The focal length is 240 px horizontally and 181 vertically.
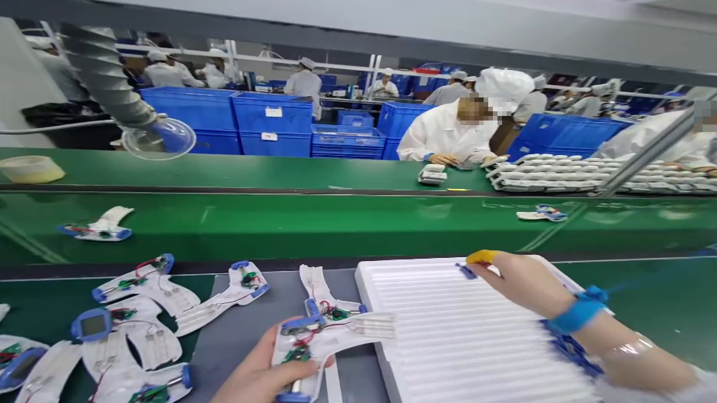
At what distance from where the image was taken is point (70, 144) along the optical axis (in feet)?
4.80

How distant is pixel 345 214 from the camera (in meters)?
1.19

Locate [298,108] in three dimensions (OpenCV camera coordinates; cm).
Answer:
(-44.2, -89.3, 173.6)

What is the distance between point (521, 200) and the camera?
100.0 cm

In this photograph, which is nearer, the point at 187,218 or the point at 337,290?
the point at 337,290

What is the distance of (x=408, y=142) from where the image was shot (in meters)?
1.31

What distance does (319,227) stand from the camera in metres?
1.14

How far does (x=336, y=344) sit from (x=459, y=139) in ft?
4.31

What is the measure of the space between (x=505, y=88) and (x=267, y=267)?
45.58 inches

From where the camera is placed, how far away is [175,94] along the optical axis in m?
1.45

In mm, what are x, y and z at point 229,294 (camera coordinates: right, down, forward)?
(-208, 200, 356)

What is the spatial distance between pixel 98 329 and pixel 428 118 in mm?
1367

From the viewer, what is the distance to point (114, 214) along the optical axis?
0.51 meters

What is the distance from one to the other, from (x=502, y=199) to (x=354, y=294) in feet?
2.79

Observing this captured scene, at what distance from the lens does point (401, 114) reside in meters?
1.96

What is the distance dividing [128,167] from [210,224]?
440 mm

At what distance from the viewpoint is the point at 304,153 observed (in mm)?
2042

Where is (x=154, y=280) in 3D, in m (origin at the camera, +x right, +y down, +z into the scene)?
(-0.338, 0.174, 0.355)

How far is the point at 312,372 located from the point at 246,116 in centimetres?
193.9
